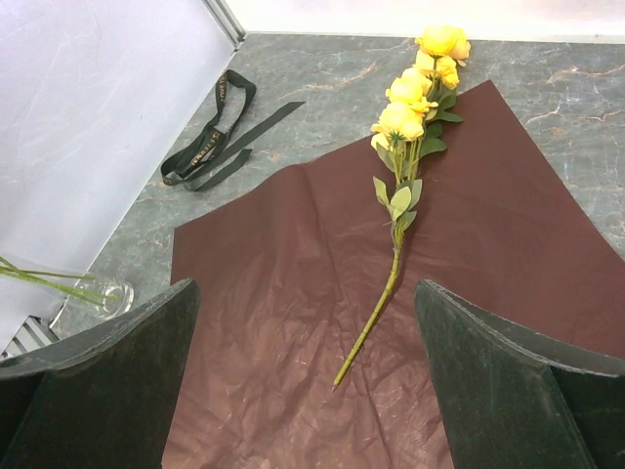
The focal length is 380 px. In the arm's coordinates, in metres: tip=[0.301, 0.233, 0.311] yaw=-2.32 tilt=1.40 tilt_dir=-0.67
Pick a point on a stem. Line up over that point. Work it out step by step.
Stem: pixel (392, 280)
Spot straight below the gripper: (430, 387)
Offset right in the image ≈ -0.022 m
Offset up in the image ≈ 0.113 m
Image right, in the arm's axes = (cos(yaw), sin(yaw)) = (cos(-2.32), sin(-2.32)) = (-0.681, -0.732)
Image up, in the arm's axes = (-sin(yaw), cos(yaw)) = (0.732, -0.681)
Move = offset right · image right + offset up · image up = -0.022 · (-0.681, -0.732) + 0.113 · (0.732, -0.681) = (0.098, -0.061) m
Goal = tip + move = (0.301, 0.233) + (0.098, -0.061) = (0.399, 0.172) m
Distance to move = √(0.098² + (-0.061)²) = 0.115 m
Lined up before moving (within 0.02 m)? 0.115 ≥ 0.02, so no
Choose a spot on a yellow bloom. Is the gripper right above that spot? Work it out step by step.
Yellow bloom: pixel (397, 119)
Spot straight below the gripper: (430, 387)
Offset right in the image ≈ 0.020 m, after correcting for the viewing angle (in raw pixels, the point is left of the landing spot)
Offset up in the image ≈ 0.287 m
Image right, in the arm's axes = (cos(yaw), sin(yaw)) = (cos(-2.32), sin(-2.32)) = (-0.681, -0.732)
Image up, in the arm's axes = (-sin(yaw), cos(yaw)) = (0.732, -0.681)
Move = offset right · image right + offset up · image up = 0.020 · (-0.681, -0.732) + 0.287 · (0.732, -0.681) = (0.196, -0.210) m
Goal = tip + move = (0.301, 0.233) + (0.196, -0.210) = (0.497, 0.023) m
Distance to move = √(0.196² + (-0.210)²) = 0.287 m
Lined up (within 0.02 m)? 0.287 ≥ 0.02, so no
